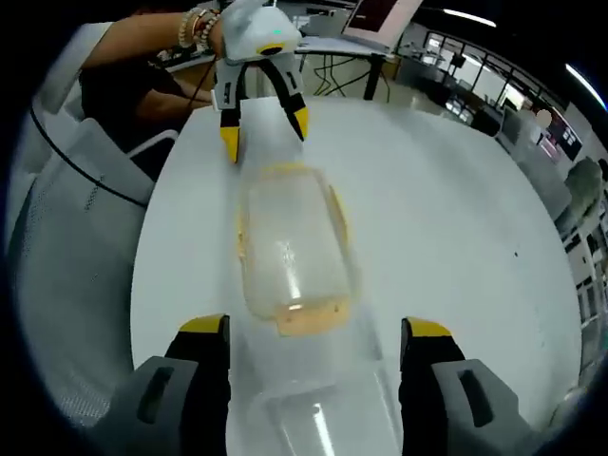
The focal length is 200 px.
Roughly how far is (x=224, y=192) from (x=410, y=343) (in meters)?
0.245

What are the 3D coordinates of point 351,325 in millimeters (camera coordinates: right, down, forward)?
(37, 86, 167)

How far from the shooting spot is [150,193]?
226 millimetres

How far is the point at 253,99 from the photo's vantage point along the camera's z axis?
15.72 inches

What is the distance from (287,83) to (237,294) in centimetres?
24.2

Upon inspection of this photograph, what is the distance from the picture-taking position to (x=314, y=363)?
146 mm

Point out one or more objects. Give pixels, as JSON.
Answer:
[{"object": "clear lid", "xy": [317, 418]}]

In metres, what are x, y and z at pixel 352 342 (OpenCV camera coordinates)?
(0.038, 0.100, 0.158)

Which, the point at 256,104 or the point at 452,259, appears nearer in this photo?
the point at 452,259

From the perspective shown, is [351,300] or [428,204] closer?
[351,300]

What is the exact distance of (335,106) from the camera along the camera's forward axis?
40.5 centimetres

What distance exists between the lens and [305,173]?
26.3cm

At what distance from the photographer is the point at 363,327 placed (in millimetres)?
167

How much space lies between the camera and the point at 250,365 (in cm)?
13.9

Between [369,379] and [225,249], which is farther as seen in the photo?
[225,249]

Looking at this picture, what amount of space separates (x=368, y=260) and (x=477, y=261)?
0.602 feet

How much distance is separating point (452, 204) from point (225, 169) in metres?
0.356

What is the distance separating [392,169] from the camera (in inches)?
11.54
